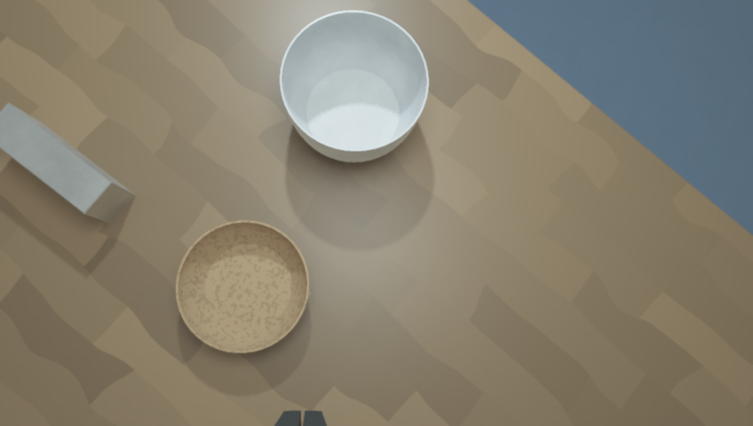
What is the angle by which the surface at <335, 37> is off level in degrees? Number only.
83
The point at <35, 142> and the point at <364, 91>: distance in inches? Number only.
10.8
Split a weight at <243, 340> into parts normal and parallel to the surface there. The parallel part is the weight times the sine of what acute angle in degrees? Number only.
57
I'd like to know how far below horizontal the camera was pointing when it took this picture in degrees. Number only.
80
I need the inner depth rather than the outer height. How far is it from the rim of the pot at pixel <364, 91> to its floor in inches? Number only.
3.0
